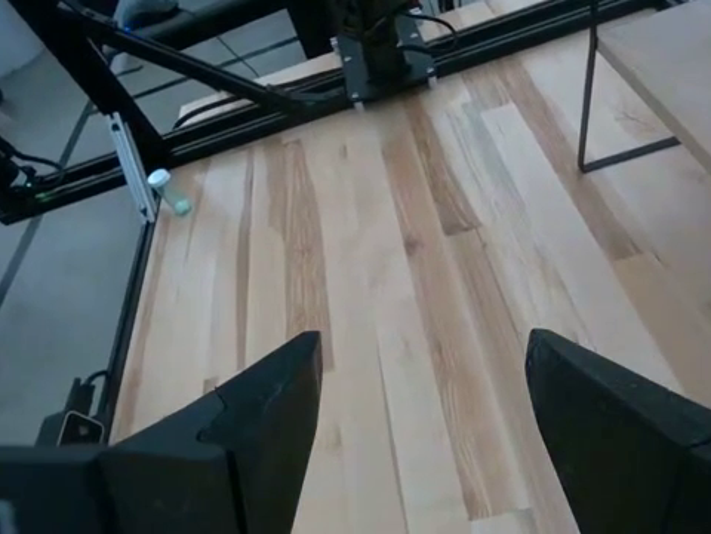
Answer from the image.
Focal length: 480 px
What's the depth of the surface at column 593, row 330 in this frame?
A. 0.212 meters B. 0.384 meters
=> B
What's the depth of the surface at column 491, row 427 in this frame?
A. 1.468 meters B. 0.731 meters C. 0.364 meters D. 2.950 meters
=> C
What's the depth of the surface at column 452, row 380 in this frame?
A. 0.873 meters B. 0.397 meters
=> B
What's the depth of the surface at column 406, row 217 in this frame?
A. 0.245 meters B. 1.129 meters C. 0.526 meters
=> C
